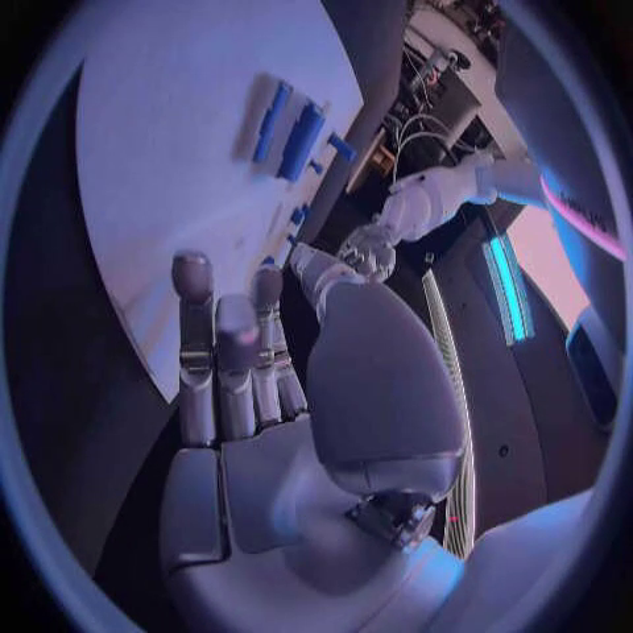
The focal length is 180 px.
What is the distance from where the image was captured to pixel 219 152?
0.091 metres

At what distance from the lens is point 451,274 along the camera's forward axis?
2.468 metres

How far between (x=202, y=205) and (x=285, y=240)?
0.271 metres

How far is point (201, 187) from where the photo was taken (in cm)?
9.6

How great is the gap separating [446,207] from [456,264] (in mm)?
3085

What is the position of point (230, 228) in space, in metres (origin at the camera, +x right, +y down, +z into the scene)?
(-0.081, -0.070, 0.158)

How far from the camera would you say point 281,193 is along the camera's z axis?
213mm

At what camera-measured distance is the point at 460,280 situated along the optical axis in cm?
223.5

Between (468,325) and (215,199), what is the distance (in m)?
2.777

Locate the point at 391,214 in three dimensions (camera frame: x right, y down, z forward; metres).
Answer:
(0.157, -0.162, 0.310)

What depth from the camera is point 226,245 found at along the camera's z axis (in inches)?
6.64

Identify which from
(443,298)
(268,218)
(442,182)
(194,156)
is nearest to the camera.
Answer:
(194,156)

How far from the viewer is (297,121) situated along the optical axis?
0.118 metres

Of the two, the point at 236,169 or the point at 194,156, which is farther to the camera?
the point at 236,169

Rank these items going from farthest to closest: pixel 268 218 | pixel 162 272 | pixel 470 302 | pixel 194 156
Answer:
pixel 470 302
pixel 268 218
pixel 162 272
pixel 194 156

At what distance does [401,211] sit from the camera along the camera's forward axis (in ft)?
0.996

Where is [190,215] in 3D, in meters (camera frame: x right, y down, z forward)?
(-0.087, -0.057, 0.102)

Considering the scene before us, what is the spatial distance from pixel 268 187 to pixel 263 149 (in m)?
0.068

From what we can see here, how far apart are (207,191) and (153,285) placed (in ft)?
0.219

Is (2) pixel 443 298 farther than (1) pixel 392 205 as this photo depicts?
Yes

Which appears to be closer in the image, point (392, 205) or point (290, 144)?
point (290, 144)

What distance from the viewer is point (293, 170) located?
0.473 ft

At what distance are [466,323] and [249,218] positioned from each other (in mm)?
2761
